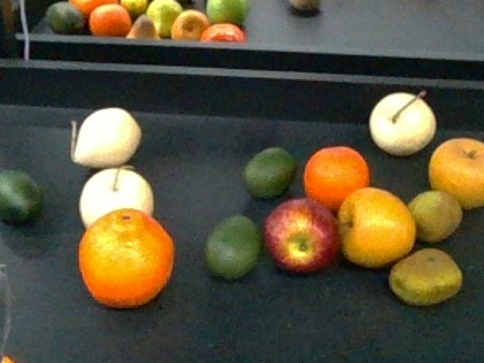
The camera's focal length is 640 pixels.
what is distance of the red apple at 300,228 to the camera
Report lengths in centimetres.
68.9cm
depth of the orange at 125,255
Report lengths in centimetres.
62.8cm
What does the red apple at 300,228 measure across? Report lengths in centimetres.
8.1cm
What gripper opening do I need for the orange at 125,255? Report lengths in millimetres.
94mm
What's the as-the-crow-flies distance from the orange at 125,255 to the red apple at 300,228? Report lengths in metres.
0.191m
